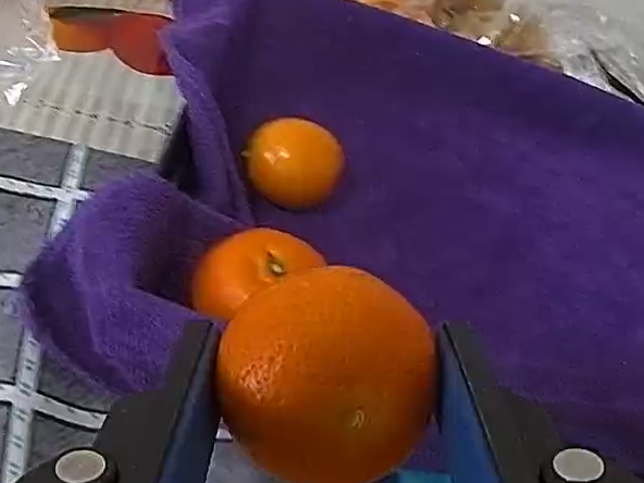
[request] To make 'the small orange located at <292, 157> is ___ the camera than the big orange located at <327, 358>' true, which would you put in the blank, farther from or closer to?
[reply] farther from
[request] If they were exactly equal in size, which would fill more of the frame: the big orange located at <327, 358> or the small orange located at <292, 157>?
[reply] the big orange
[request] Ranking the objects by how close they appear to the image's bottom edge, closest first, does the small orange located at <292, 157> rank above the big orange located at <327, 358>?
[reply] no
